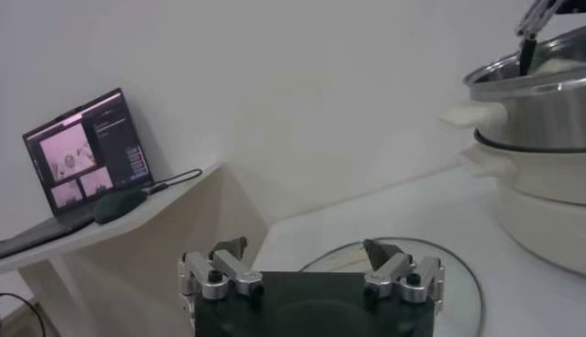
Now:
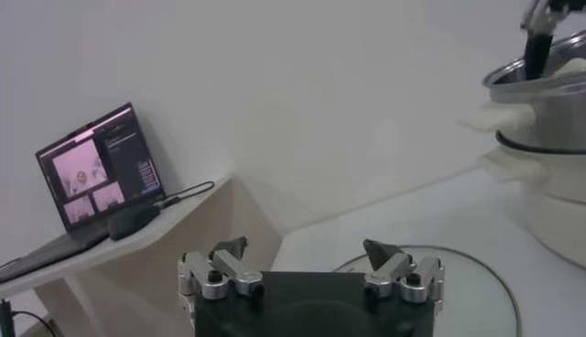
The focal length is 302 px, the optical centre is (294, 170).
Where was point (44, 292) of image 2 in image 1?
[29, 274]
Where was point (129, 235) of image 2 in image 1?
[115, 219]
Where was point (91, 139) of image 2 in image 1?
[79, 123]
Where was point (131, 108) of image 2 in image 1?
[121, 93]
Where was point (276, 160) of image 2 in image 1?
[265, 151]
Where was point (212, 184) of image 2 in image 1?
[200, 172]
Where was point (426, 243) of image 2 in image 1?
[405, 235]
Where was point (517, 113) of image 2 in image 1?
[490, 111]
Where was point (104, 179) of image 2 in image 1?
[93, 163]
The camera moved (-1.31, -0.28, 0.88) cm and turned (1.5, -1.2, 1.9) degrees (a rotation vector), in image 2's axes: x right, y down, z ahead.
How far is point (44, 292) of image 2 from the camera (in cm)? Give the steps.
Same point in image 1: (29, 274)
Lens distortion: small
Without the rotation = (29, 274) rotated by (-1.5, 1.2, -1.9) degrees = (41, 290)
Disparity in x = 41 - 44 = -3 px, too small to triangulate
Estimated depth ≈ 79.3 cm
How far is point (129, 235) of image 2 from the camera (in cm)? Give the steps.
Same point in image 1: (115, 219)
Lens distortion: small
Without the rotation = (115, 219) rotated by (-1.5, 1.2, -1.9) degrees = (124, 232)
Disparity in x = 124 - 129 = -5 px, too small to triangulate
Estimated depth ≈ 49.4 cm
